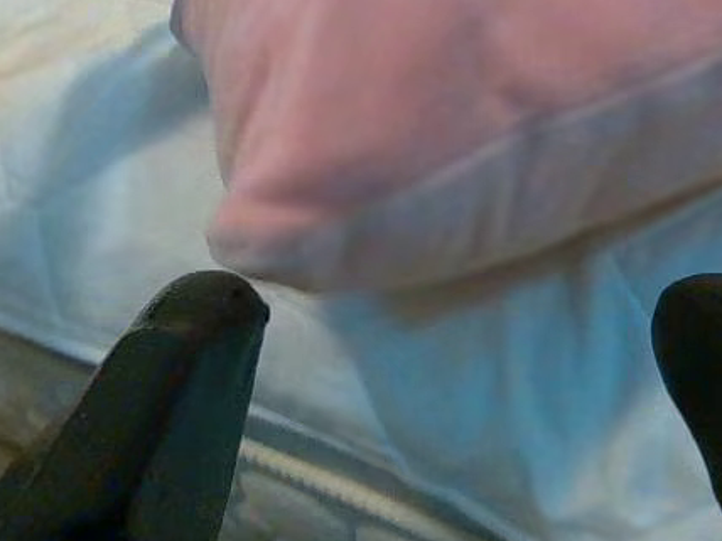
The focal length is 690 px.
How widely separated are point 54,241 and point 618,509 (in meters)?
0.285

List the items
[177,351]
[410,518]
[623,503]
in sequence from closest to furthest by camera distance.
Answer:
1. [177,351]
2. [623,503]
3. [410,518]

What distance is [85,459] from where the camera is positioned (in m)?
0.063

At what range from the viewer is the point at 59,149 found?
38.0 centimetres

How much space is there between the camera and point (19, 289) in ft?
1.151

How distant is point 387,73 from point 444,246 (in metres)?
0.049

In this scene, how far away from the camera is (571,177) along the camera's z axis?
17.8 centimetres

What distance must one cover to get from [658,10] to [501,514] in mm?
178

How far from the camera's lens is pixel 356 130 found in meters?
0.154

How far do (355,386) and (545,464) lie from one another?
0.079m

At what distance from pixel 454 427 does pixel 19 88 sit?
332 millimetres

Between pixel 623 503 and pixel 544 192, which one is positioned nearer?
pixel 544 192

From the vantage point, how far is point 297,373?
0.284 meters

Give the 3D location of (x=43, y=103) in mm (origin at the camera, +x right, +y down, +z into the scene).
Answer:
(-183, -96, 403)

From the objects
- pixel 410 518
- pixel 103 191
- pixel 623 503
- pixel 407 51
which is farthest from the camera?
pixel 103 191

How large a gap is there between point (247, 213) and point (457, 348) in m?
0.124

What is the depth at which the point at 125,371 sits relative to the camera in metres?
0.072

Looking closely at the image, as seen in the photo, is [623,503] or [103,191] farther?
[103,191]

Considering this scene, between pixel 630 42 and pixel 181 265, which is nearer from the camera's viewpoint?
pixel 630 42

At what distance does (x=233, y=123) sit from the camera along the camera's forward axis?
0.182m

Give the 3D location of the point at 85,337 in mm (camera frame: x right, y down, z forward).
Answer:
(-127, 31, 327)

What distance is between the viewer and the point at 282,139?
15.6 centimetres

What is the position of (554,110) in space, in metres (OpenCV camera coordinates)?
(0.047, -0.039, 0.161)
